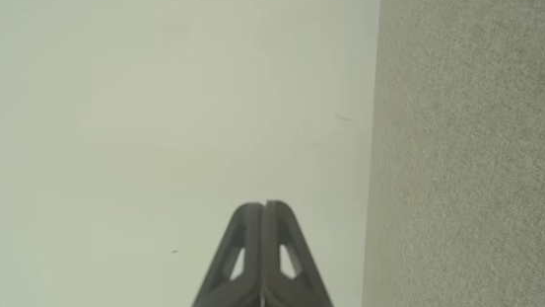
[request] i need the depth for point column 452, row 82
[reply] The depth is 29.3 cm.
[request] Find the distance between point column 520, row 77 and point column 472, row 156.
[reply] 5.9 cm or so.
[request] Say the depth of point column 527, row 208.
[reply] Its depth is about 21.6 cm.
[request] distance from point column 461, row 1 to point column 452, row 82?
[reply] It's about 4.5 cm.
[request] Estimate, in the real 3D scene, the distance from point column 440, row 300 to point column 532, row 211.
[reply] That's roughly 12.6 cm.
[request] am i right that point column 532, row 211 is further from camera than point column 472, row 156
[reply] No
